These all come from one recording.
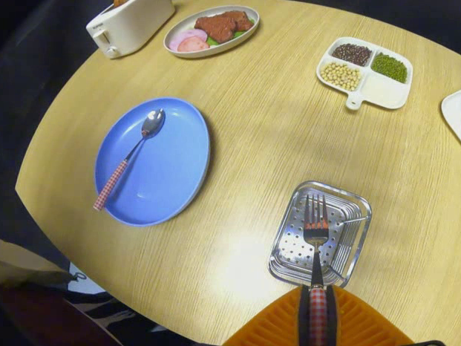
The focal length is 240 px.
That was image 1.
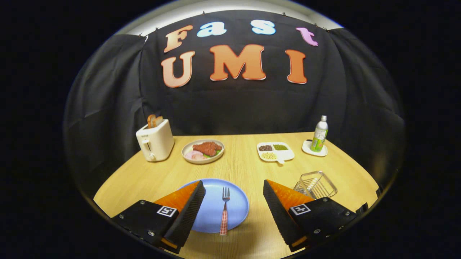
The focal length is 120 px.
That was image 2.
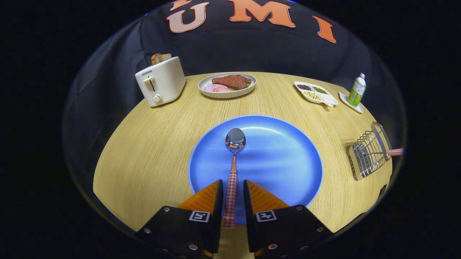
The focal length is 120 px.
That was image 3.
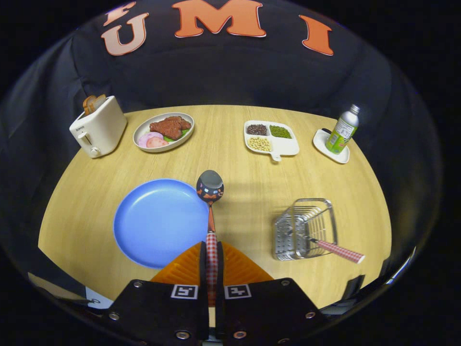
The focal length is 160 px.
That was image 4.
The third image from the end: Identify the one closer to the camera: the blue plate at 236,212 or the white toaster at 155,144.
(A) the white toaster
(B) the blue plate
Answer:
B
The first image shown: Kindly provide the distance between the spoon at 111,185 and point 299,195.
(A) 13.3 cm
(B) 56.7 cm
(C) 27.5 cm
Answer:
C
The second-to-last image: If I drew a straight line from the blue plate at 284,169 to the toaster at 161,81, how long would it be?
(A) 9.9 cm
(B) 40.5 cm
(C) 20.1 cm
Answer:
B
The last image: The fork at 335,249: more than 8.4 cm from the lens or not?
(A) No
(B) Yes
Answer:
B
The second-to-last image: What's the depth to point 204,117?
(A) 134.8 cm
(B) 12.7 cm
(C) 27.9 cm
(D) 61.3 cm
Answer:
C
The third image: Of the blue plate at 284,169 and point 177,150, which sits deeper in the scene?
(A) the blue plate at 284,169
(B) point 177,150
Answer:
B
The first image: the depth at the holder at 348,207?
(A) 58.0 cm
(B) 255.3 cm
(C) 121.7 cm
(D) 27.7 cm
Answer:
D
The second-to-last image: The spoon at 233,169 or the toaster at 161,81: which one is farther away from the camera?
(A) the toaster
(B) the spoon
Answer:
A
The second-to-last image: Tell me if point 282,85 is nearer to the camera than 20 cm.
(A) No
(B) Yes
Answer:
A
